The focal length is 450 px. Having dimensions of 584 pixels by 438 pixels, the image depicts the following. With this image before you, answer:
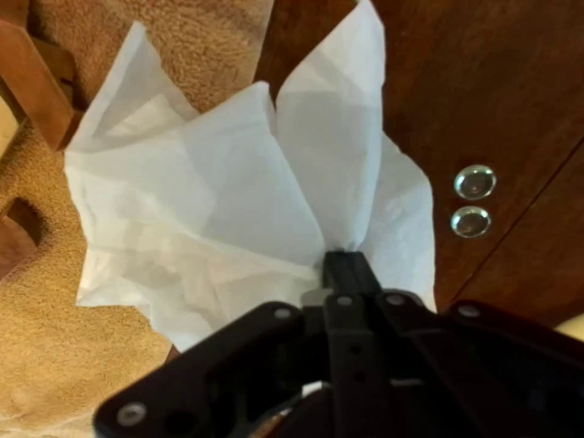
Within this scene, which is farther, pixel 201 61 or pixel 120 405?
pixel 201 61

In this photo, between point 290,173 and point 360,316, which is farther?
point 290,173

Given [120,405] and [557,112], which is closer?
[120,405]

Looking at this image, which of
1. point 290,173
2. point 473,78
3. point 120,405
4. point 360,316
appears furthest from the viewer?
point 473,78

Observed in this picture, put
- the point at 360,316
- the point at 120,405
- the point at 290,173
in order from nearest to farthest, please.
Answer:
the point at 120,405, the point at 360,316, the point at 290,173

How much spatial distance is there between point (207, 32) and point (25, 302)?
225 mm

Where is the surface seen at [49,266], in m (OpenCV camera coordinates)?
(-0.149, 0.029, 0.266)

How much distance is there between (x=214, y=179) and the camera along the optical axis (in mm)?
173

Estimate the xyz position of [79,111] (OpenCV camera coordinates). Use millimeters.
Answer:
(-90, -45, 184)

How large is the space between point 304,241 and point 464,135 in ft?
0.317

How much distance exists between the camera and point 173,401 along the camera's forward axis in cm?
8.7

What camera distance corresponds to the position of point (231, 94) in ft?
0.643

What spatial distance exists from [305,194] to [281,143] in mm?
21

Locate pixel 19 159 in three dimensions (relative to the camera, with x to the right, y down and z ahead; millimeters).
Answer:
(-138, -30, 219)

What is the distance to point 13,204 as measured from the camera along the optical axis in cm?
22.4

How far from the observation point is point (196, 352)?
103 mm

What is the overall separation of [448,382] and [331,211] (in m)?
0.086

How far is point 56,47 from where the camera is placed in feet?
0.576

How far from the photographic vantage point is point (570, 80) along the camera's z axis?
0.192 metres

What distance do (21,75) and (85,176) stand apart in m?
0.046

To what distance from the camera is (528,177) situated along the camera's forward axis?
22.2 cm

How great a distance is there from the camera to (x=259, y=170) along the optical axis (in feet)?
0.556

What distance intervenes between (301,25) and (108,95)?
0.273 ft
